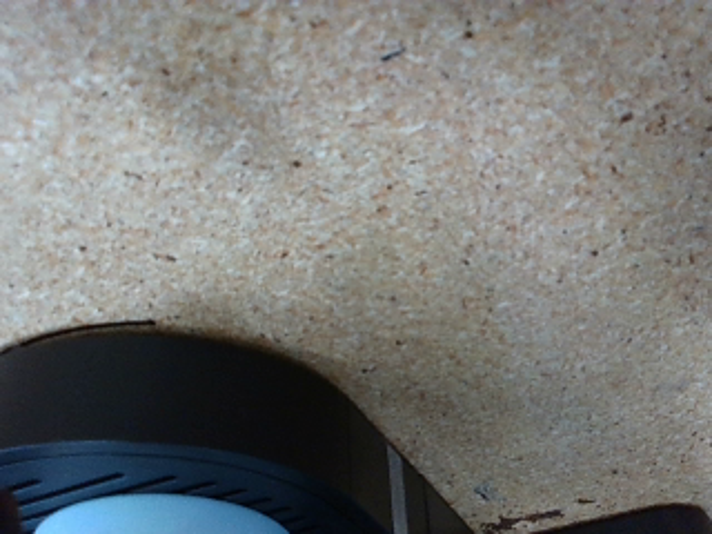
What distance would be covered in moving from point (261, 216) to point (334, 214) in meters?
0.014

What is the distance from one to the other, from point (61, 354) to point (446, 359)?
0.089 metres

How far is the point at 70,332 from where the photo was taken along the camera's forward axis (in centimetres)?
15.4

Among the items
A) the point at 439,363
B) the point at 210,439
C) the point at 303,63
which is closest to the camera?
the point at 303,63

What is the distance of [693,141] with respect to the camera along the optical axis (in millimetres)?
123

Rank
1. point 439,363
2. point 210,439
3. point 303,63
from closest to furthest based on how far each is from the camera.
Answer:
1. point 303,63
2. point 210,439
3. point 439,363

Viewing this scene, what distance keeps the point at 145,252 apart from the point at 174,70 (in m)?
0.043

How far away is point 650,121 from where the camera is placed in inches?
4.71

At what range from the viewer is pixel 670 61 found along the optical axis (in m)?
0.111

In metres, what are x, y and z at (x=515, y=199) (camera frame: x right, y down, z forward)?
(0.028, -0.013, 0.131)

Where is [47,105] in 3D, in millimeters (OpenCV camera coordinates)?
(-52, -26, 111)

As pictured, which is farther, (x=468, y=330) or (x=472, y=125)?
(x=468, y=330)

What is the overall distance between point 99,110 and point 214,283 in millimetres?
45

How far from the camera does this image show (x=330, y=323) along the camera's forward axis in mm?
156

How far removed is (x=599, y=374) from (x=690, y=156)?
70 millimetres

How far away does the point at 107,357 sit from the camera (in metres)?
0.150

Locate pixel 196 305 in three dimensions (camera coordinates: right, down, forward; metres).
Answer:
(-0.037, 0.009, 0.149)

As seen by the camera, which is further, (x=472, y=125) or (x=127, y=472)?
(x=127, y=472)

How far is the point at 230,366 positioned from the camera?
0.510 feet

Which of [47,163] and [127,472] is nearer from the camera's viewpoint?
[47,163]

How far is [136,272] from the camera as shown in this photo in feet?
0.463

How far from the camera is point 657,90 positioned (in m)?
0.115
